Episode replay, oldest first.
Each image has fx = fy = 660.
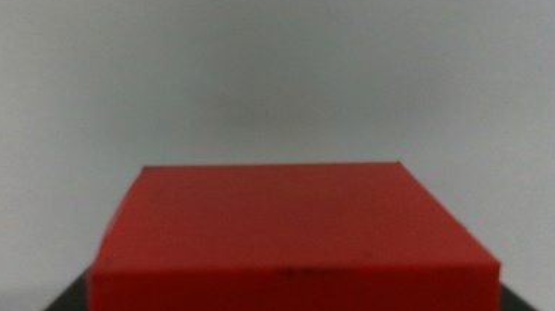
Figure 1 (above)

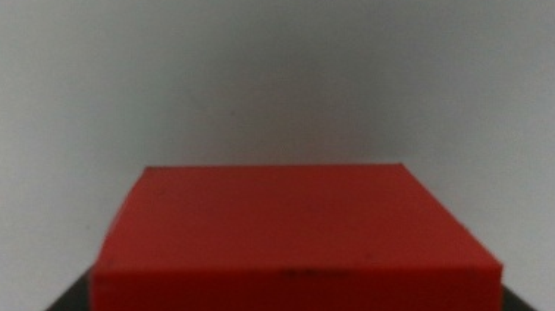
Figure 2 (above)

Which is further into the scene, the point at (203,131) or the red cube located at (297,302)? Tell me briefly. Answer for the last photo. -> The point at (203,131) is the farther one.
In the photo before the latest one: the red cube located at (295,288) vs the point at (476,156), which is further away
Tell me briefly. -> The point at (476,156) is further.
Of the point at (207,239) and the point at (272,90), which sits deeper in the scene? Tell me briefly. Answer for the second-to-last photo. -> The farther one is the point at (272,90).
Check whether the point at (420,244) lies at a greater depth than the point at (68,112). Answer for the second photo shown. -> No
